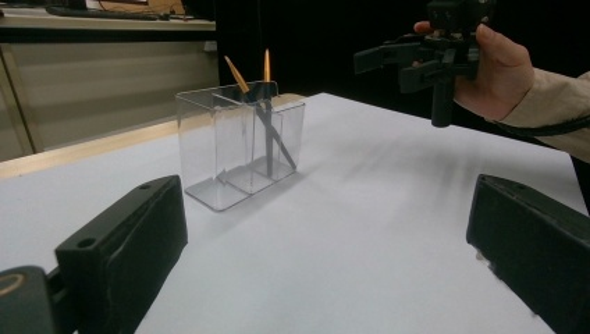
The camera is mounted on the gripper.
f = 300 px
**Who is nearer to the camera, pixel column 95, row 53 or pixel column 202, row 117?
[A] pixel column 202, row 117 [B] pixel column 95, row 53**
[A]

**Please report the distance between the lens and pixel column 397, row 142.
[A] 94.5 cm [B] 49.5 cm [C] 25.9 cm**
[B]

**Which is nearest the camera out of pixel column 317, row 265 and pixel column 177, row 45?
[A] pixel column 177, row 45 [B] pixel column 317, row 265**
[B]

